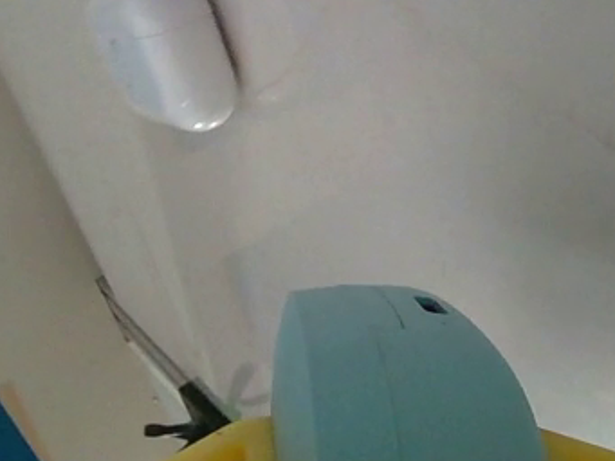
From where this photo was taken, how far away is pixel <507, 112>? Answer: Roughly 11.3cm from the viewpoint.
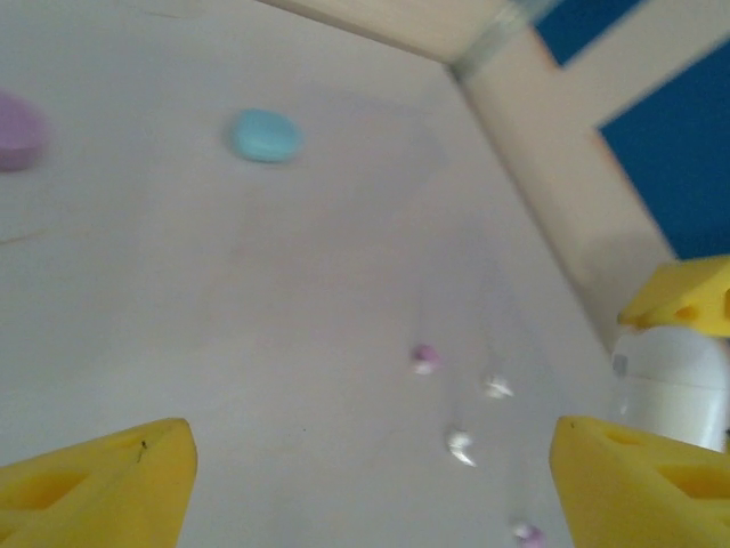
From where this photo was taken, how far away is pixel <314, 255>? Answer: Roughly 38.0cm from the viewpoint.
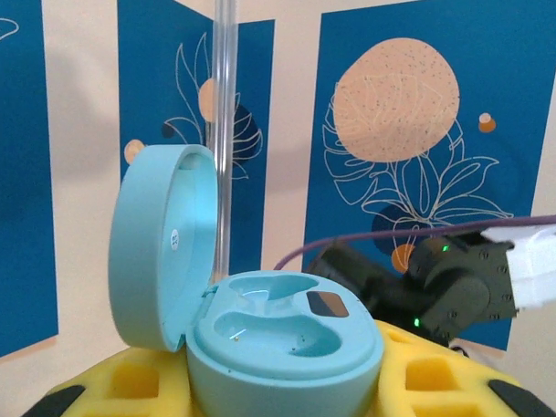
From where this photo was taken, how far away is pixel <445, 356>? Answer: Roughly 6.9cm from the viewpoint.
